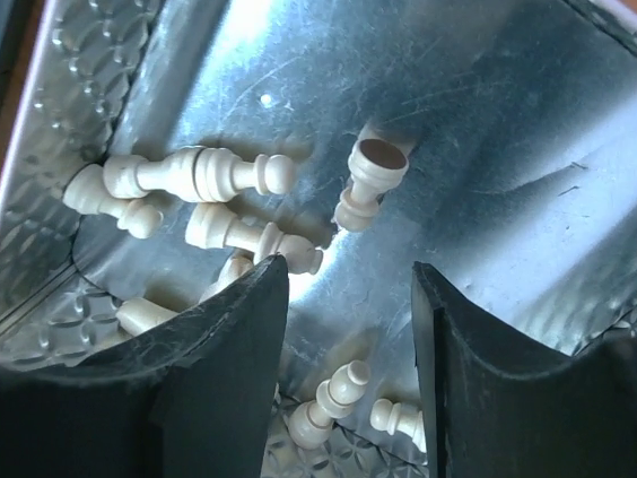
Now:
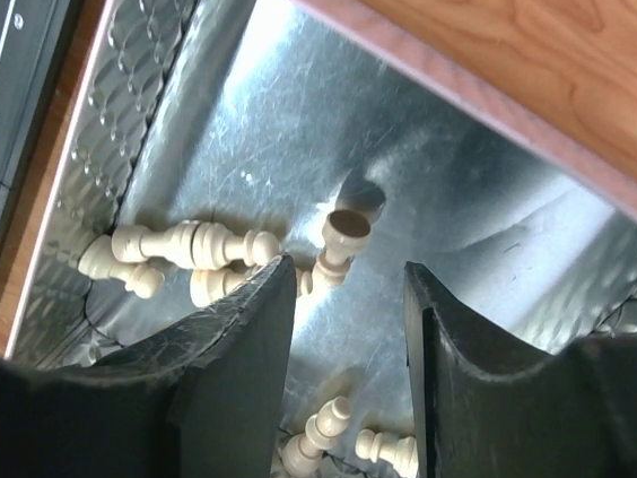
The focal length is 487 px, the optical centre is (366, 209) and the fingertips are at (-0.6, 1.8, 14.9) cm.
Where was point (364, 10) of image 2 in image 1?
out of view
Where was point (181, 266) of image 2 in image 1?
[183, 199]
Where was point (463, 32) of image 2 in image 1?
out of view
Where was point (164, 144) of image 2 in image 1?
[170, 55]
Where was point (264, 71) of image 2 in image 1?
out of view
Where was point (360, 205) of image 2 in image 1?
[394, 134]
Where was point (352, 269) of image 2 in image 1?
[380, 211]
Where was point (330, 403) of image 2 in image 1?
[345, 368]
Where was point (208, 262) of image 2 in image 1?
[214, 193]
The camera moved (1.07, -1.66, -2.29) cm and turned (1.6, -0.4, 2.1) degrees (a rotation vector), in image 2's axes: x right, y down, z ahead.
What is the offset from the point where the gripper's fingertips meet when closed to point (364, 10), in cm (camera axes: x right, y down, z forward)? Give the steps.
Match in image 1: out of view, so can't triangulate
Depth by eye ≈ 13.3 cm
Right of the camera = (x - centre x) × depth / focal length = (364 - 366) × 13.3 / 487 = -0.1 cm
Down from the camera = (y - centre y) × depth / focal length = (10 - 209) × 13.3 / 487 = -5.4 cm
Offset = (right, down, depth) - fingertips = (-0.1, -5.4, 13.3) - (-0.6, 1.8, 14.9) = (0.5, -7.2, -1.6) cm
Would closing now pinch that exact spot? no
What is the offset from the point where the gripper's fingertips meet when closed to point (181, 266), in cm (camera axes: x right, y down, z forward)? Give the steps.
Match in image 1: (183, 199)
Lens distortion: small
Without the rotation = (183, 199) rotated by (-1.6, 0.4, -2.1) degrees = (187, 219)
Shift in y = 219 - 266 = -47 px
Pixels from centre = 219 - 209 = 10 px
Depth = (focal length × move down - pixels from centre × move ahead) / shift = (487 × (-1.66) - 10 × (-2.29)) / (-47) = (-808.42 - (-22.9)) / (-47) = -785.52 / (-47) = 16.7 cm
Right of the camera = (x - centre x) × depth / focal length = (181 - 366) × 16.7 / 487 = -6.3 cm
Down from the camera = (y - centre y) × depth / focal length = (266 - 209) × 16.7 / 487 = 2.0 cm
Offset = (right, down, depth) - fingertips = (-6.3, 2.0, 16.7) - (-0.6, 1.8, 14.9) = (-5.7, 0.2, 1.8) cm
Would closing now pinch that exact spot? no
